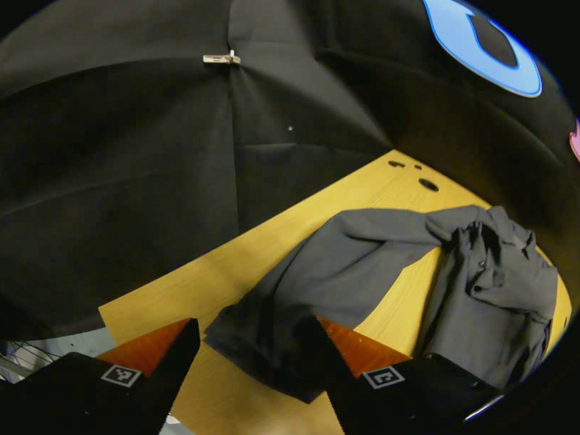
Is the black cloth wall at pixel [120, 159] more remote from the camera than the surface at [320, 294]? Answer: yes
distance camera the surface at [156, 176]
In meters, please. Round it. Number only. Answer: 0.47
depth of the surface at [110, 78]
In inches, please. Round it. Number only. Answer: 11
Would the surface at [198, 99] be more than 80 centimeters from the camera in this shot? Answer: no
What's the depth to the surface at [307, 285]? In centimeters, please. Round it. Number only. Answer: 20
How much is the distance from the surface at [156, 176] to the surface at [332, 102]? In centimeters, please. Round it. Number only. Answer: 51
